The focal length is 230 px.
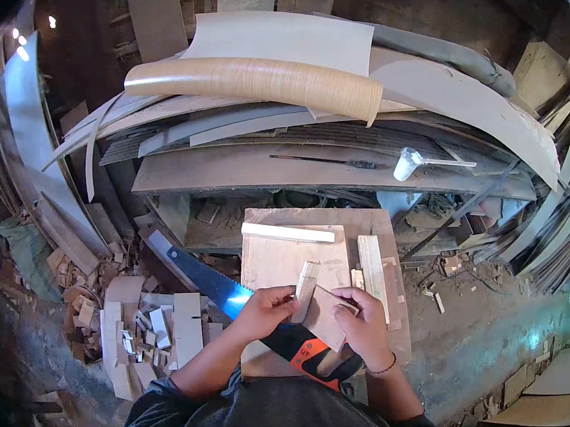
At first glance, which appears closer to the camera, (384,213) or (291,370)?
(291,370)

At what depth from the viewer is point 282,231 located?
0.538m

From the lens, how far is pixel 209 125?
1.457 ft

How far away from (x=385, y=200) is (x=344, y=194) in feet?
0.644

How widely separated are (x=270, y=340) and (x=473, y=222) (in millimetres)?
1294

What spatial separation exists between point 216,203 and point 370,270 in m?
0.822

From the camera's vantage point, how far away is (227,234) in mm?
1043

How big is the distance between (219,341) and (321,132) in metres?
0.610

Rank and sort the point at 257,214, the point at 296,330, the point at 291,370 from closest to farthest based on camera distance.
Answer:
the point at 291,370 → the point at 296,330 → the point at 257,214

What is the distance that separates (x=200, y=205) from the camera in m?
1.084

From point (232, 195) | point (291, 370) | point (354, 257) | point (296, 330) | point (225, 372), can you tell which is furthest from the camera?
point (232, 195)

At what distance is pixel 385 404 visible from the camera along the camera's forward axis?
0.795 feet

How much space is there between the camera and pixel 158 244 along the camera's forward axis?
4.377 ft

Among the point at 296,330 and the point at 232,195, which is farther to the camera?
the point at 232,195

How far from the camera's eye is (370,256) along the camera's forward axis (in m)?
0.519

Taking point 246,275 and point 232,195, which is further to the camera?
point 232,195

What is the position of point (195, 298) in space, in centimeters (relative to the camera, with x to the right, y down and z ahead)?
(-34.7, 31.9, 78.1)

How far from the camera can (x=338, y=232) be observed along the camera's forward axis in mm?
548

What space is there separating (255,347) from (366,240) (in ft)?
1.187

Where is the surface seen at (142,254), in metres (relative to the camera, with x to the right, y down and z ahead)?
(-0.998, 0.271, 1.342)

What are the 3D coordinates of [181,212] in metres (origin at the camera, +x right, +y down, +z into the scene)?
(-0.477, -0.006, 0.974)

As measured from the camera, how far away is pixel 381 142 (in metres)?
0.676

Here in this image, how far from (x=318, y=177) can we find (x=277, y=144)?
152 mm
